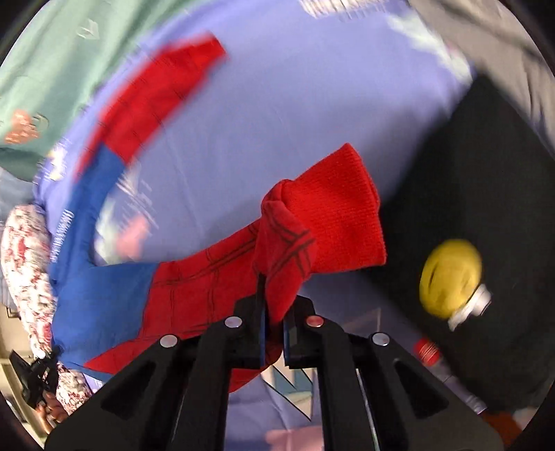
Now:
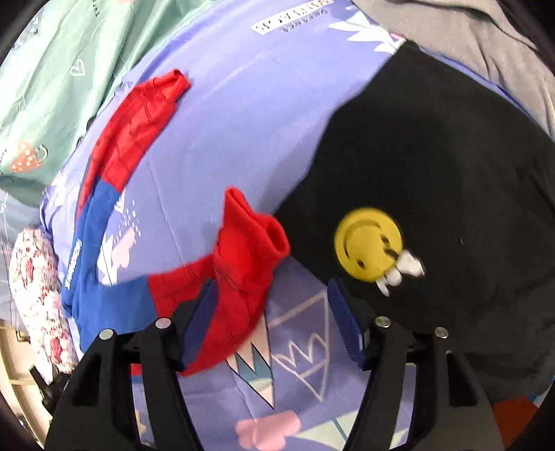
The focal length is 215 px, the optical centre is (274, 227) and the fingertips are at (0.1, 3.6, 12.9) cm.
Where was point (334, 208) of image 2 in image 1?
[430, 235]
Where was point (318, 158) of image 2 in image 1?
[413, 173]
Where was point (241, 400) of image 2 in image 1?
[275, 412]
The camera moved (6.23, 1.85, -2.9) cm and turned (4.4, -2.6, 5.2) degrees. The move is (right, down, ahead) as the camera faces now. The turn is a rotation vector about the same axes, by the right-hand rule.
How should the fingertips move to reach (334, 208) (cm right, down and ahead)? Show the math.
Same point in image 1: (430, 235)
Lens distortion: too large to triangulate
Depth: about 14.2 cm
Right of the camera = (x - centre x) * depth / focal length = (334 - 274) * 14.2 / 215 = 4.0 cm
Down from the camera = (y - centre y) * depth / focal length = (208 - 227) * 14.2 / 215 = -1.3 cm
Offset = (right, down, depth) - fingertips = (4.0, -1.3, 14.2) - (0.1, 3.6, 12.9) = (3.9, -4.9, 1.3) cm
Between the fingers? no
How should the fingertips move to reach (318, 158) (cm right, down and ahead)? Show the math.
Same point in image 1: (413, 173)
Lens distortion: too large to triangulate
Depth: about 15.1 cm
Right of the camera: about 3.3 cm
Down from the camera: about -5.2 cm
Offset = (right, down, depth) - fingertips = (3.3, -5.2, 15.1) - (0.1, 3.6, 12.9) = (3.2, -8.8, 2.2) cm
Between the fingers? no
